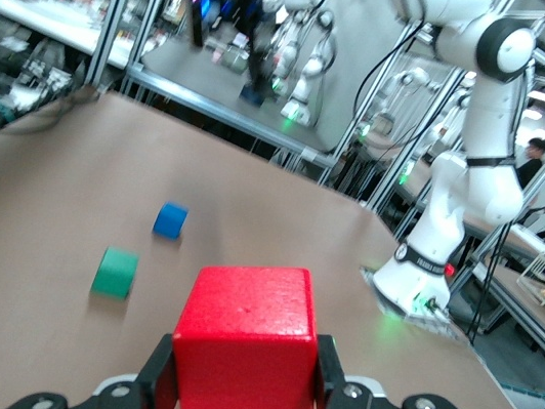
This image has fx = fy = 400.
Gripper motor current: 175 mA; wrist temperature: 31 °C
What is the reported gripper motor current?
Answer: The reported gripper motor current is 175 mA.
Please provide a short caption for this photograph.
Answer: Gripper with a red block above a brown table
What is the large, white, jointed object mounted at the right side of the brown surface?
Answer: It is a robotic arm.
Quick one: depth of the point at (8, 192)? Round it. Write numbers in words.
Answer: Twenty-seven inches.
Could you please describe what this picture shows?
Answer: A gripper is positioned at a red block above a brown table on which a green object and a blue object rest, with white robotic arms and metal frames in the background.
How far from the camera would you say the red block near (244, 360) is? Round it. Write numbers in words.
Answer: Five inches.
